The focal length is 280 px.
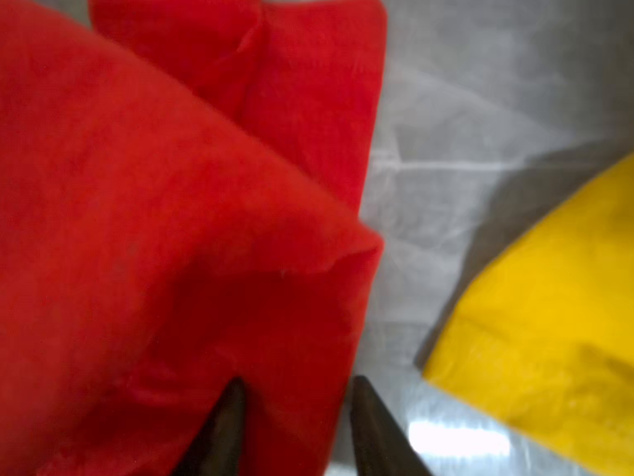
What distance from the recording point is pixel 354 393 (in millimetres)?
86

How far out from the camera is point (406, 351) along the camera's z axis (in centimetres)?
9.8

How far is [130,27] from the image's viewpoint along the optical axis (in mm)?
86

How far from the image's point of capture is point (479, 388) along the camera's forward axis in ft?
0.304

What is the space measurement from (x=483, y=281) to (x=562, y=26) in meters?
0.079

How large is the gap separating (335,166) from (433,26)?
0.053 metres

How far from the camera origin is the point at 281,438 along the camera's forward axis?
9.0 centimetres

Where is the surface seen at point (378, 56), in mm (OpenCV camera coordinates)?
(20, -55, 92)

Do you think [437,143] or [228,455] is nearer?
[228,455]

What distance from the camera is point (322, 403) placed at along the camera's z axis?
0.090 metres

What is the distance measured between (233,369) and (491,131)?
0.365 feet

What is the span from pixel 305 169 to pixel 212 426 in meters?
0.075

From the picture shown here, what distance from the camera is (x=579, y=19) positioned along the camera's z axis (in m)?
0.093

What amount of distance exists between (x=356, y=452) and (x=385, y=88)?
108mm

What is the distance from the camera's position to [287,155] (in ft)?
0.311

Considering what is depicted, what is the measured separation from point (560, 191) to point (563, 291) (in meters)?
0.030

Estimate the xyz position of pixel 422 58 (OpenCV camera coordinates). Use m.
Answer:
(0.035, -0.056, 0.095)

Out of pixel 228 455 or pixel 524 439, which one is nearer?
pixel 228 455

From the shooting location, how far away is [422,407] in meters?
0.098

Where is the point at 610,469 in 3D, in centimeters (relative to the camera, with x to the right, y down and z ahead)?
(8.4, 6.2, 8.7)

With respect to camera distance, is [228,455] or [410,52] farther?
[410,52]
